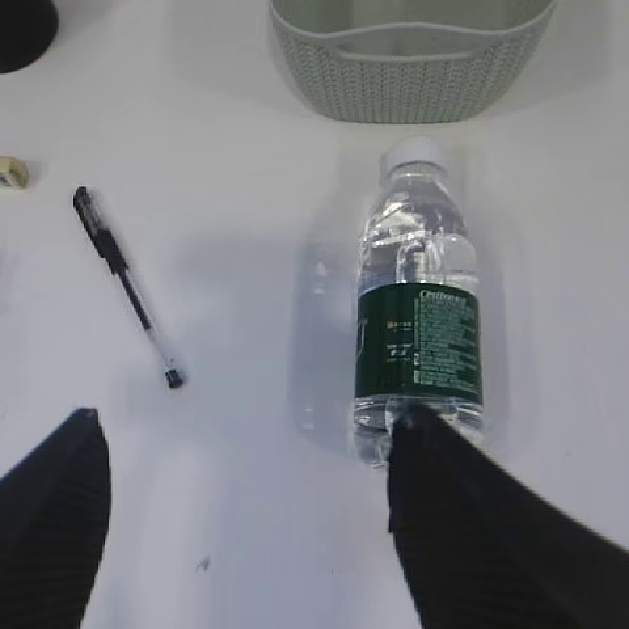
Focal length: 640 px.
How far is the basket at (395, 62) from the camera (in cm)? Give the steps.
Physical span ≈ 12.8 cm
Edges: (287, 61), (527, 61)
Span in pixels = 527 − 287 = 240 px
Depth = focal length × physical span ÷ span in pixels = 640 × 12.8 ÷ 240 = 34.1 cm
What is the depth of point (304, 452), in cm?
34.7
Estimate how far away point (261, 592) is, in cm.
32.6
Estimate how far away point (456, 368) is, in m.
0.294
